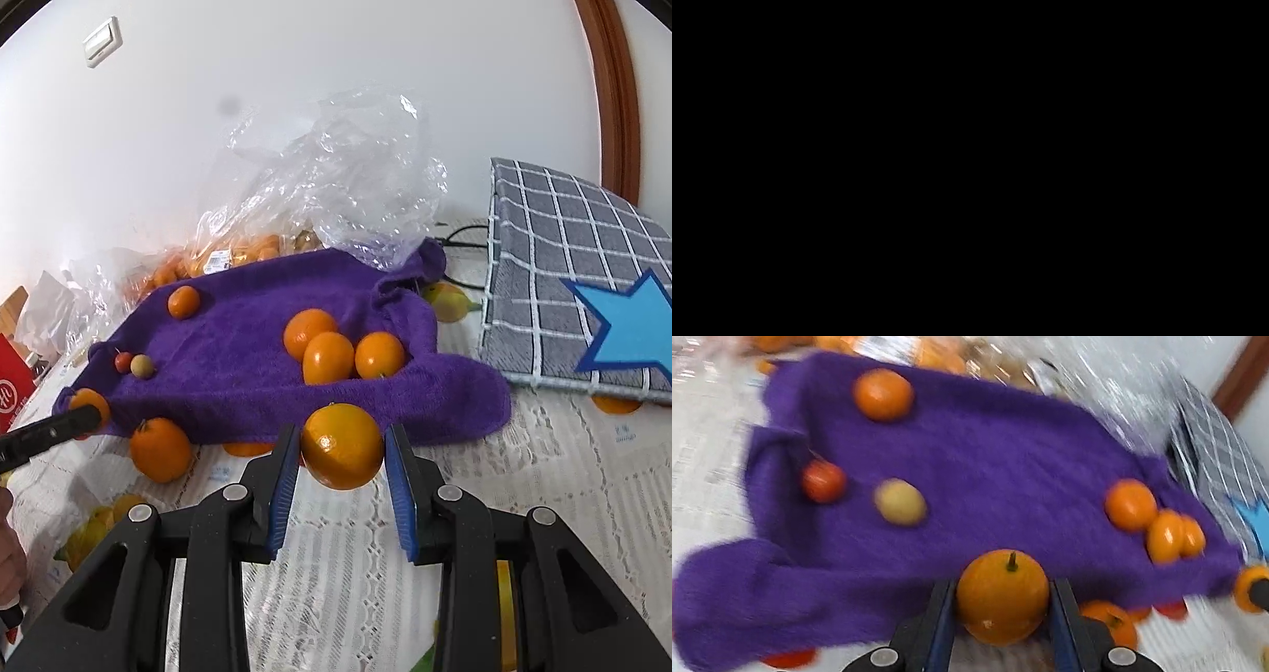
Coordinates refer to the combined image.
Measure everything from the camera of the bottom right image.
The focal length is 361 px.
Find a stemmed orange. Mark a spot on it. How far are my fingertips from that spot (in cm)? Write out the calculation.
Where the fingertips would meet: pixel (1002, 591), depth ≈ 13.1 cm
Stemmed orange: pixel (1001, 595), depth ≈ 10.6 cm
Ahead = object depth - fingertip depth = 10.6 - 13.1 = -2.5 cm
Right of the fingertips ≈ 0.0 cm
Down from the fingertips ≈ -0.5 cm
Total distance = √(ahead² + right² + down²) = √((-2.5)² + 0.0² + (-0.5)²) = 2.5 cm
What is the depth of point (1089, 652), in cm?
8.0
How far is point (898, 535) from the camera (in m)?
0.187
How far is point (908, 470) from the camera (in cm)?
22.9
